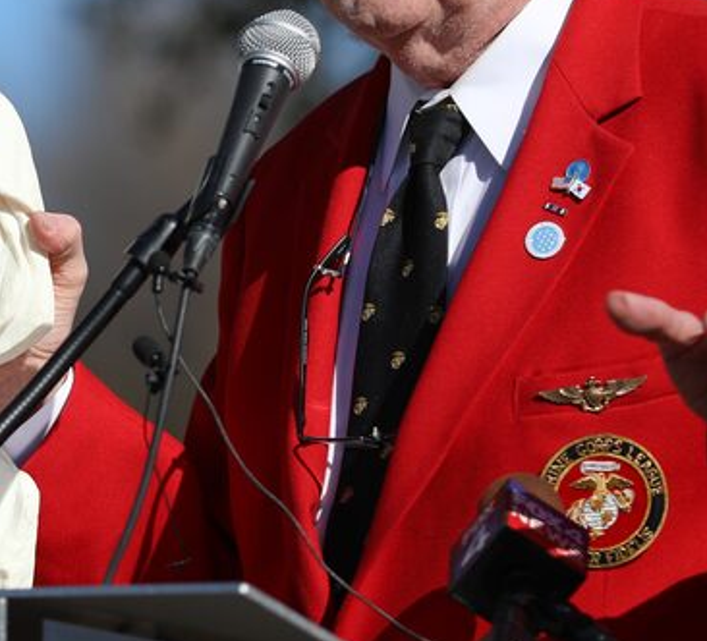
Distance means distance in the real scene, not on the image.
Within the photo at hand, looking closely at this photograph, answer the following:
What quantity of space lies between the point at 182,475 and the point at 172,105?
665 cm

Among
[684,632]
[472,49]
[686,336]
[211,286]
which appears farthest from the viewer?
[211,286]

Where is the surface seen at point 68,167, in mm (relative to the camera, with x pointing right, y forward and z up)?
(-1224, 22262, 660)

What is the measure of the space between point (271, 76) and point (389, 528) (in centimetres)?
42

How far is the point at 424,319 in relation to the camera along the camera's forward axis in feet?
16.4

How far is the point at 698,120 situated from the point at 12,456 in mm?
888

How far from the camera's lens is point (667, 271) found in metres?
4.69

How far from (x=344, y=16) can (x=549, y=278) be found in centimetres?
63

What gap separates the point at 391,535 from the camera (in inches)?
184

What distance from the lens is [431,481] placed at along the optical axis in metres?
4.68

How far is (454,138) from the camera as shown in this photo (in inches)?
206

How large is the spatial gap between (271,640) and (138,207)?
18.3 m

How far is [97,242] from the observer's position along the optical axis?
2145cm

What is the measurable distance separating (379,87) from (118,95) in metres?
9.59

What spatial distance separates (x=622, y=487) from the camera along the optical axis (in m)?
4.52

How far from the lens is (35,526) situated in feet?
16.4

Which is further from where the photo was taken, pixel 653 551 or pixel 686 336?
pixel 653 551

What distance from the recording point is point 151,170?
72.3 ft

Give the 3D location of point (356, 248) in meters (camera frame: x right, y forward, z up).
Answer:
(0.00, 5.35, 0.07)

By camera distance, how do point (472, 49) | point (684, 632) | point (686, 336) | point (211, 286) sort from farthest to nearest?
point (211, 286) → point (472, 49) → point (684, 632) → point (686, 336)

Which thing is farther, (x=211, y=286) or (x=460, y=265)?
(x=211, y=286)

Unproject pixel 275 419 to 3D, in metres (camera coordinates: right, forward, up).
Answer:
(-0.08, 5.22, -0.10)

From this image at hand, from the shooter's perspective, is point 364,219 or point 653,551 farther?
point 364,219
